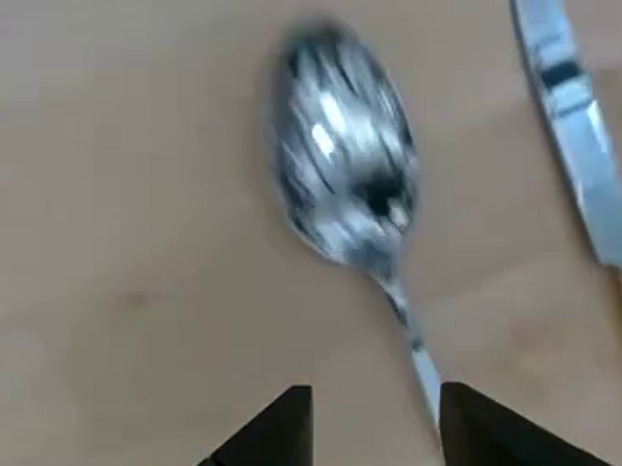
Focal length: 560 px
Which side of centre would the knife at 593,177 appear on in a copy of this photo wrongly mirrored left-to-right once, left or right? Return JSON.
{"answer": "left"}
Would sliding the spoon at 350,151 leftward in the image start closing the horizontal gap to the knife at 593,177? Return JSON.
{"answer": "no"}
